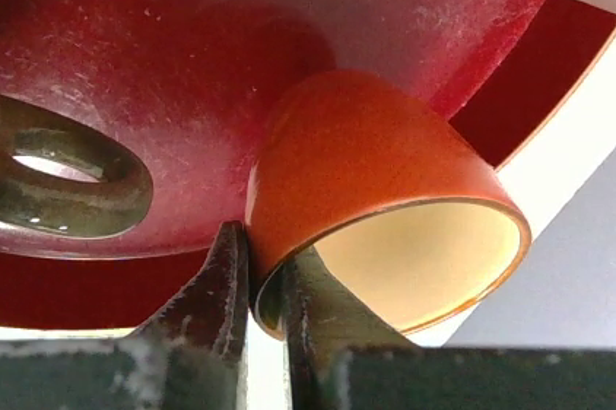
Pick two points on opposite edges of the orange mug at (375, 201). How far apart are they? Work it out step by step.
Real size ≈ 5.7 cm
Edge pixels: (248, 204), (508, 198)
Size in pixels = √((508 - 248)² + (204 - 198)²) = 260 px
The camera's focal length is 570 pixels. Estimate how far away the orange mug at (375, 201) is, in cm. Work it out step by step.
Depth = focal length · real size / size in pixels = 570 · 5.7 / 260 = 12.5 cm
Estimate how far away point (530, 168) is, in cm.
23.7
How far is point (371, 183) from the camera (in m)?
0.11
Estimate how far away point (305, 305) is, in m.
0.09
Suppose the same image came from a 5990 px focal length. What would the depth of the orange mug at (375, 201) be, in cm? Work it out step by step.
Depth = focal length · real size / size in pixels = 5990 · 5.7 / 260 = 131.3 cm
